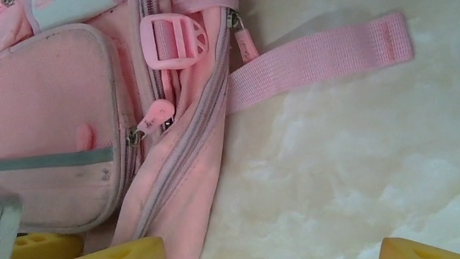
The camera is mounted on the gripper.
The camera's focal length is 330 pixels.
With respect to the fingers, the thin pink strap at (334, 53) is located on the right.
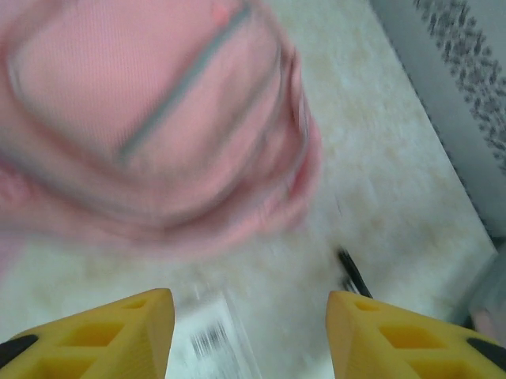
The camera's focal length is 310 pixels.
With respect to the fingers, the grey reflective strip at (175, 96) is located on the left.
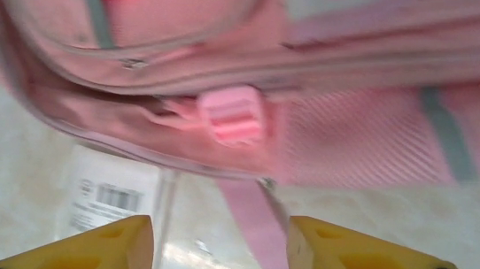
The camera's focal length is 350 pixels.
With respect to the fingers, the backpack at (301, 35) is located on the right.
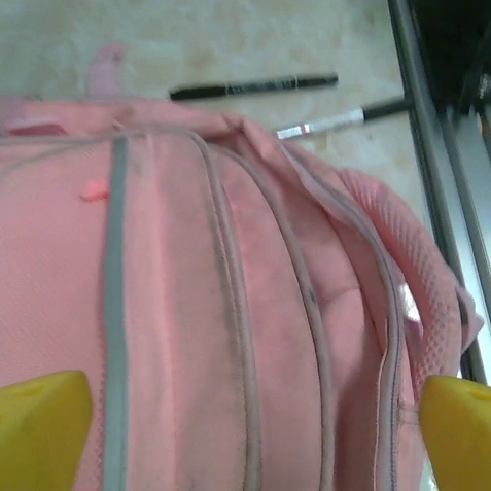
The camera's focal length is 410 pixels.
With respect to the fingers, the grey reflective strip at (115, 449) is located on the left.
